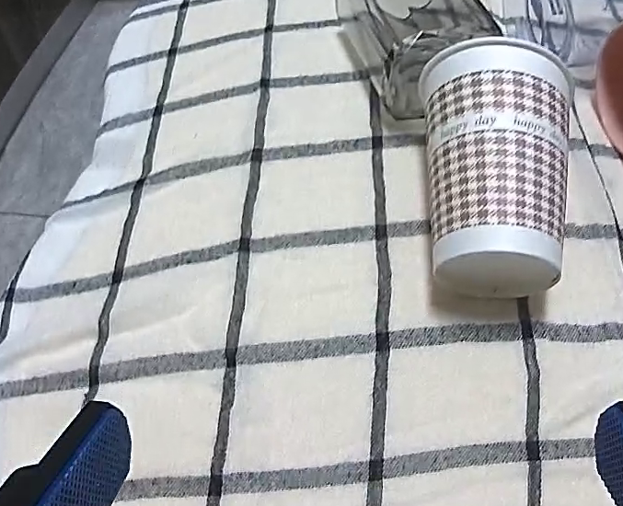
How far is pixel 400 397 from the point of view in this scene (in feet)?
0.712

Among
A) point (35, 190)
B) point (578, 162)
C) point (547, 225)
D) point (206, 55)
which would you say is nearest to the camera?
point (547, 225)

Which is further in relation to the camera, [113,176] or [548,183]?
[113,176]

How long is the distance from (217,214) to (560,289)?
16.4 cm

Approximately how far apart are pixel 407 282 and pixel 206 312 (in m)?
0.088

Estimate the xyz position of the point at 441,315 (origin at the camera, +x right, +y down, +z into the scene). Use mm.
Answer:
(55, 26, 234)

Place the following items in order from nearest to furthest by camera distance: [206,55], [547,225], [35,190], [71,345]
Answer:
[547,225]
[71,345]
[206,55]
[35,190]

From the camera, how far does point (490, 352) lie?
0.224 metres

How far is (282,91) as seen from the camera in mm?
309

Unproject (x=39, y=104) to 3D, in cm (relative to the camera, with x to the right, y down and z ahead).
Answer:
(-57.1, -30.3, 104.8)

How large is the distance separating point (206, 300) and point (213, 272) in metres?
0.014

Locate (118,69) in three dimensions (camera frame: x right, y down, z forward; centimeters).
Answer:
(-12.5, -11.6, 33.4)

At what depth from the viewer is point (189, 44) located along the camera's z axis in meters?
0.339

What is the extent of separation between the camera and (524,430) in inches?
8.05

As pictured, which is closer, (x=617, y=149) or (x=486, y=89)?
(x=486, y=89)

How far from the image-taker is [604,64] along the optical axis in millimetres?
273

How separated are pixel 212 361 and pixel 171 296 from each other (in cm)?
3.7

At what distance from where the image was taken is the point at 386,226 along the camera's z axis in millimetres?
258

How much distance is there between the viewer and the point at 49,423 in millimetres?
219

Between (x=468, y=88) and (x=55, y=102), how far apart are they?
1.045m

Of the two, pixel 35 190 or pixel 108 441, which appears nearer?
pixel 108 441

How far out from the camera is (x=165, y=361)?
231 millimetres

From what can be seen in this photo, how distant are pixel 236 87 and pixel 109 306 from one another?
14.5 cm
